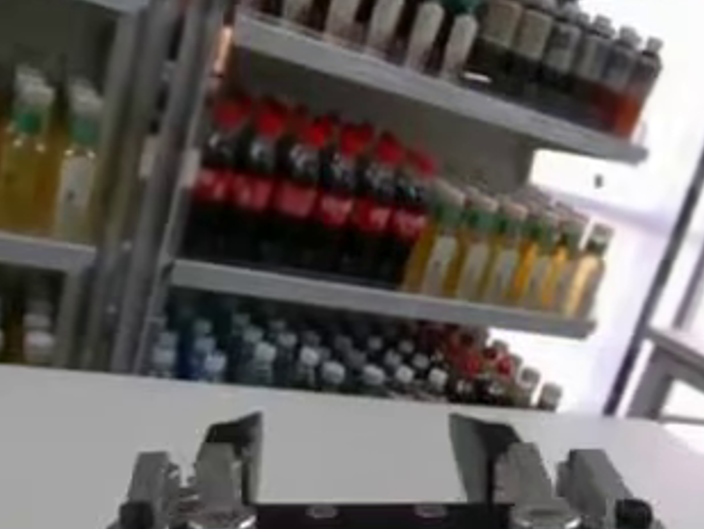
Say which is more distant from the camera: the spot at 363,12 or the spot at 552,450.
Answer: The spot at 363,12.
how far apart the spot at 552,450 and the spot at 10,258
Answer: 0.712 metres.
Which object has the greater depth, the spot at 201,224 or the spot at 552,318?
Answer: The spot at 552,318.
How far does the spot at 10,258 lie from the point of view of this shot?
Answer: 0.966 metres.
